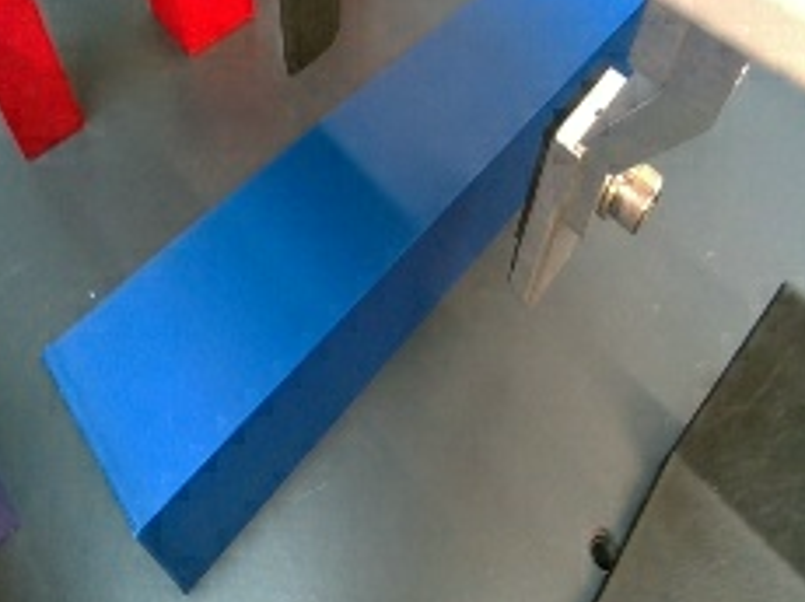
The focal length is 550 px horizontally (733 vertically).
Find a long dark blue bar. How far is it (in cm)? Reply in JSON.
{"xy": [222, 362], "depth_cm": 11.0}
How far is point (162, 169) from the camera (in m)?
0.18
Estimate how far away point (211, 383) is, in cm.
10.8
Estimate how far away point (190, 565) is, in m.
0.12
